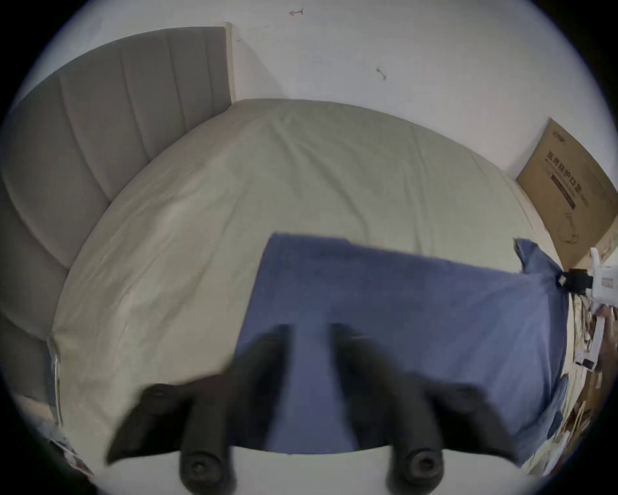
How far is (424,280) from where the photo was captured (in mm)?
178

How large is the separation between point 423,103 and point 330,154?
597mm

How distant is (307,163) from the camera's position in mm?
287

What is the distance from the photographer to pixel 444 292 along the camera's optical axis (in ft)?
0.56

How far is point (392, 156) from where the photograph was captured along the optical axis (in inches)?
13.24

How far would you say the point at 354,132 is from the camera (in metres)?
0.39

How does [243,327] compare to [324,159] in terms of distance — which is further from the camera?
[324,159]

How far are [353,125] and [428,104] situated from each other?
0.42 metres

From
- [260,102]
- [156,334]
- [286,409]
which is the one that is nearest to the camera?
[286,409]

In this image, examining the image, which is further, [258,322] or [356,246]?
[356,246]

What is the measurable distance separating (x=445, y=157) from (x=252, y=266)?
1.853 feet

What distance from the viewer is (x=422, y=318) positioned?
155mm

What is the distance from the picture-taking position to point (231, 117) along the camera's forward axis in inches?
17.61

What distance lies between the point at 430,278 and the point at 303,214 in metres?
0.17

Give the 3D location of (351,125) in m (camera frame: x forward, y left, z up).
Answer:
(0.422, -0.114, 0.328)

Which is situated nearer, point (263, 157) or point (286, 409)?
point (286, 409)

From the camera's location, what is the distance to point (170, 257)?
0.583 feet

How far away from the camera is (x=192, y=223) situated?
206mm

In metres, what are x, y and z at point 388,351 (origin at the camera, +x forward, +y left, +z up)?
(0.140, -0.071, -0.092)

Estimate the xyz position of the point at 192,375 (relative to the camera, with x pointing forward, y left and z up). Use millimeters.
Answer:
(116, 101, -110)

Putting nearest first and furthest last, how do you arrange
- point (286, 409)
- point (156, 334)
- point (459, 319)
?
point (286, 409) → point (156, 334) → point (459, 319)

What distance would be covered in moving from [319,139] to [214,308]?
360mm

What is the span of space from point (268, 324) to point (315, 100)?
30.79 inches
